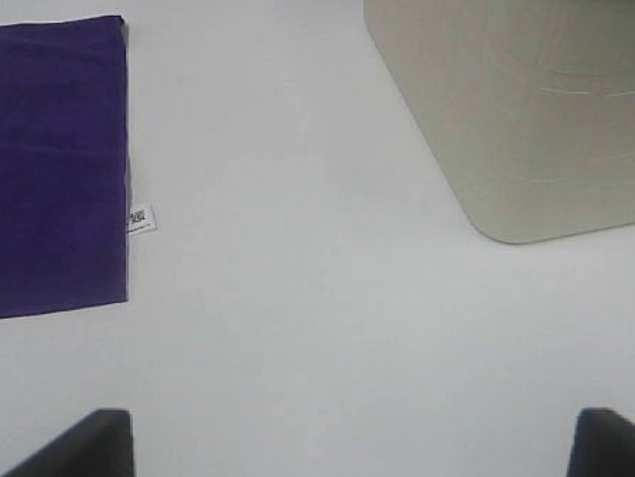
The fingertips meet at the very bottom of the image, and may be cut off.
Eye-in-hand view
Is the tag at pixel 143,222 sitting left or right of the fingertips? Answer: Confirmed: left.
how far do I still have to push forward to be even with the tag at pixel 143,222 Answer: Looks like 35.3 cm.
